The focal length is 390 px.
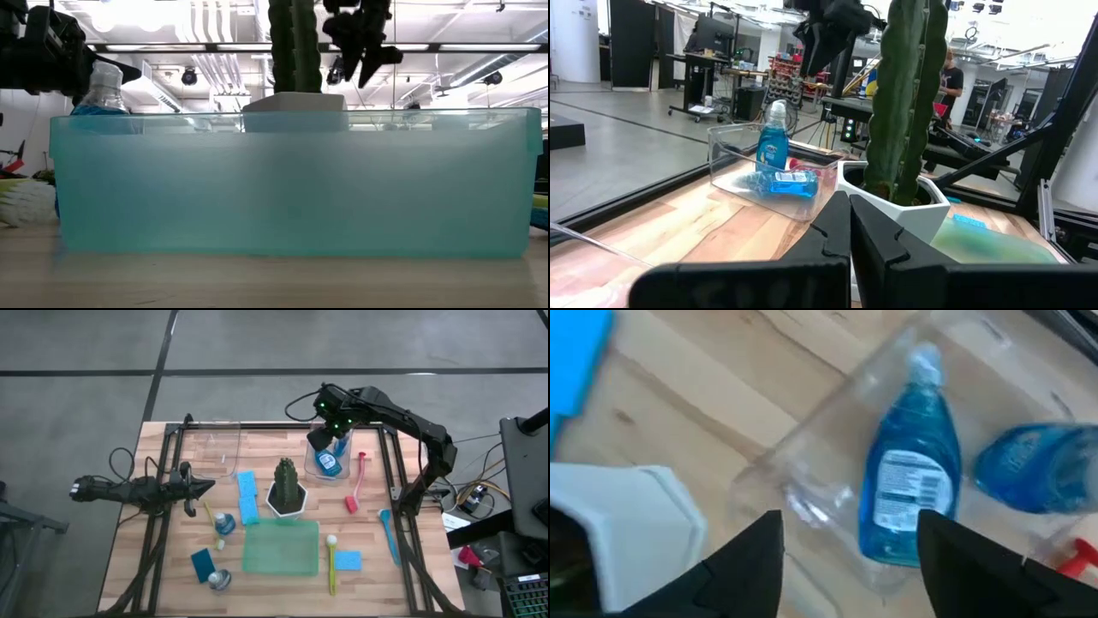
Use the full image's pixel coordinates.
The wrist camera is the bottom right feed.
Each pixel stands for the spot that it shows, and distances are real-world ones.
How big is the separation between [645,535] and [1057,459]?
0.844 ft

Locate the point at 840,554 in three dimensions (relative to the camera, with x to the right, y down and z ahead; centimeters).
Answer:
(1.4, 8.0, 35.0)

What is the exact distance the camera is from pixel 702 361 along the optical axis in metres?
0.35

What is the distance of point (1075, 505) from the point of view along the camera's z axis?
0.21 meters

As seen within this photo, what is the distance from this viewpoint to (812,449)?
346 mm

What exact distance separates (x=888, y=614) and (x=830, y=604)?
52 mm

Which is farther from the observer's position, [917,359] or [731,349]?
[731,349]

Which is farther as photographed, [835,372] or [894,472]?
[835,372]

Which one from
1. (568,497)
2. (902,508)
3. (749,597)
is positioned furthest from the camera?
(902,508)

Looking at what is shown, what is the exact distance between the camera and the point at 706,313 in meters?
0.35

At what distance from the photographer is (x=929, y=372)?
0.30 metres

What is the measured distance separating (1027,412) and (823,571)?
221 millimetres

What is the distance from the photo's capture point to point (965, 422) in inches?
13.06

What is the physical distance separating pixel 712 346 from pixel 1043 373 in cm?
28.2

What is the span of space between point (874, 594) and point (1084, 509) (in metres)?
0.20

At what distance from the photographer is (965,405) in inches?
13.01

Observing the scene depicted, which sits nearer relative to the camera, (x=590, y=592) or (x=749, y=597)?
(x=749, y=597)

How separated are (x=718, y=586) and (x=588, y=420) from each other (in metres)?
0.36

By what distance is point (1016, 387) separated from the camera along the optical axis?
12.81 inches

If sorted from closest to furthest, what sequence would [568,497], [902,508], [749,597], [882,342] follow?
[749,597]
[568,497]
[902,508]
[882,342]

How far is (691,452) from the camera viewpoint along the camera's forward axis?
35.6cm

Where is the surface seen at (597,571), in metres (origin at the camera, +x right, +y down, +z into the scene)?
(-0.132, 0.063, 0.227)

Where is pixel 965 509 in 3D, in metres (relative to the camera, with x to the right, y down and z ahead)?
(0.120, 0.039, 0.337)
